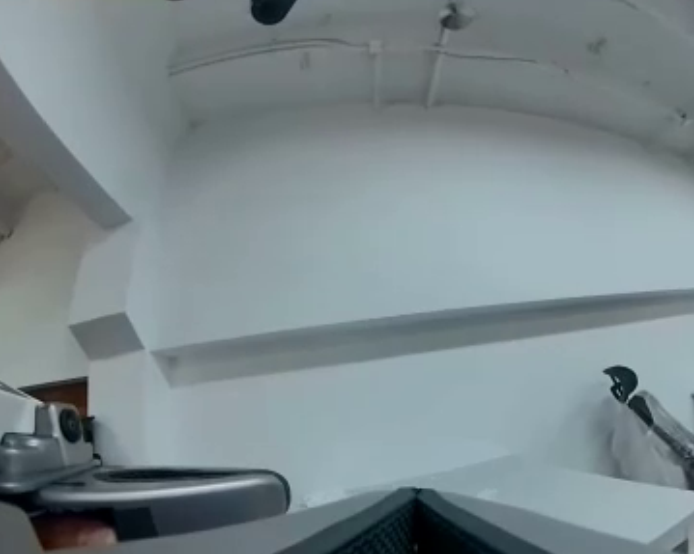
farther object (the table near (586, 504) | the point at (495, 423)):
The point at (495, 423)
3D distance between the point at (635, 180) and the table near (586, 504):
252 centimetres
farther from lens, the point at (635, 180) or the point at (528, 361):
The point at (635, 180)
